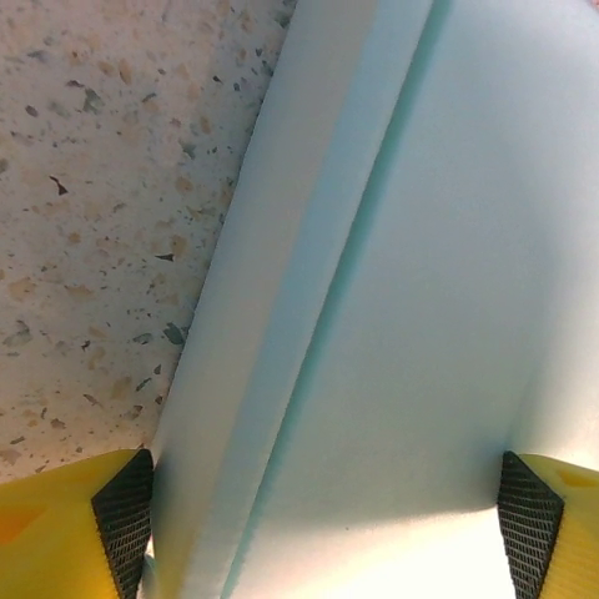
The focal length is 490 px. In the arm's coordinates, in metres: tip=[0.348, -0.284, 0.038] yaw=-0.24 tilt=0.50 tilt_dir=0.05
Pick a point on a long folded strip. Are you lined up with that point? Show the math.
Long folded strip: at (247, 338)
Spot straight below the gripper: (326, 477)
Gap right in the image ≈ -0.016 m
Gap up in the image ≈ 0.035 m
Image right, in the arm's axes = (cos(yaw), sin(yaw)) = (cos(-0.24), sin(-0.24)) = (0.971, -0.238)
Image up, in the arm's axes = (-sin(yaw), cos(yaw)) = (0.238, 0.971)
Move = gap right × image right + gap up × image up = -0.016 × (0.971, -0.238) + 0.035 × (0.238, 0.971) = (-0.007, 0.038) m
Goal = tip + move = (0.348, -0.284) + (-0.007, 0.038) = (0.341, -0.246) m
Length of the move = √((-0.007)² + 0.038²) = 0.039 m
Lined up (within 0.02 m)? 0.039 ≥ 0.02, so no
